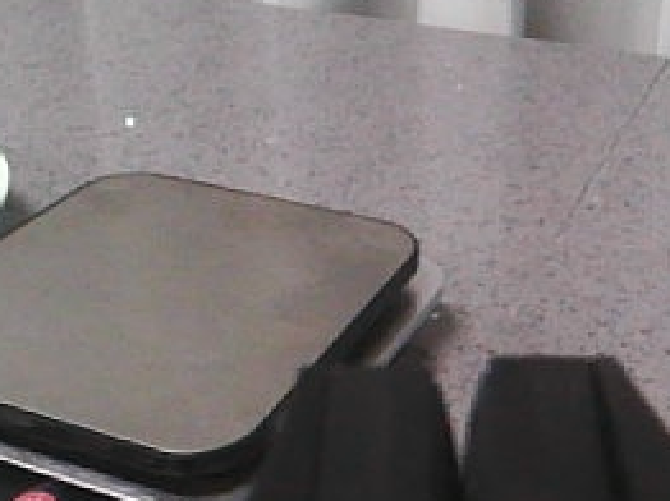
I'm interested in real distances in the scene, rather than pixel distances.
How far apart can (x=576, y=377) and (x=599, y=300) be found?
14.79 inches

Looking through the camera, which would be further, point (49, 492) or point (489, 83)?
point (489, 83)

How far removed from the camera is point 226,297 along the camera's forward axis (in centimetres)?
40.6

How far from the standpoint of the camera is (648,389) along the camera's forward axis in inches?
16.71

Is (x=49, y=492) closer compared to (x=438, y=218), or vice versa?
(x=49, y=492)

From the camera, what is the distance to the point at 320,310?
15.68 inches

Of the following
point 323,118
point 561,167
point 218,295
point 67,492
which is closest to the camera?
point 67,492

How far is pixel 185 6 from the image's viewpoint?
0.782 m

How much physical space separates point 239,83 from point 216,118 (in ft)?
0.156

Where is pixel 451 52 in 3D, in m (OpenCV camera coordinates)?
(0.066, -0.113, 0.711)

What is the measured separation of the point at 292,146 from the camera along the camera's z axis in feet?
1.965

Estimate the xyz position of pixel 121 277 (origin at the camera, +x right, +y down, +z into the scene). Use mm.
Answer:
(-69, 8, 418)

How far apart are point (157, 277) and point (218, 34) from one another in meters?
0.349

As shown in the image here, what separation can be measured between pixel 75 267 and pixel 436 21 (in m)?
0.410

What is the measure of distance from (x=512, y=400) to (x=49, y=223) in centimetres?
36.7

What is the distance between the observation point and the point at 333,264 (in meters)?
0.423

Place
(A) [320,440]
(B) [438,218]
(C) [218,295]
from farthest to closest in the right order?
1. (B) [438,218]
2. (C) [218,295]
3. (A) [320,440]

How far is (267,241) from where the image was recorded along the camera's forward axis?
1.434 feet

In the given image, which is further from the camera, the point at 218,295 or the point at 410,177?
the point at 410,177

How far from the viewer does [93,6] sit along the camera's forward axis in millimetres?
780

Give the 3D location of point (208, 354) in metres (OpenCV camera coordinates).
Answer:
(-0.037, 0.030, 0.380)

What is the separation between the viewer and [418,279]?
0.442 m

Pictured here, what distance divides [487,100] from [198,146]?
0.509ft
